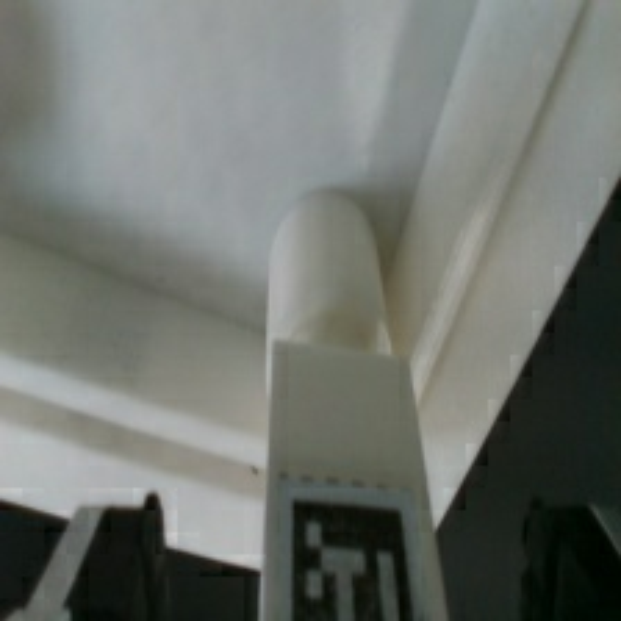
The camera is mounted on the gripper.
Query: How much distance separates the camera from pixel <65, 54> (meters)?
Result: Approximately 0.108 meters.
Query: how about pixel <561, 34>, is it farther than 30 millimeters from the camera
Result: yes
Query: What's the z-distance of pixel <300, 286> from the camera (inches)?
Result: 4.2 inches or so.
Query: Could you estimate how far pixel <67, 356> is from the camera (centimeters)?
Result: That's 11.2 centimeters.
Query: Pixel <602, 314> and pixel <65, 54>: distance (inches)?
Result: They're about 6.6 inches apart.
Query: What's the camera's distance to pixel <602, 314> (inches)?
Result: About 5.8 inches.
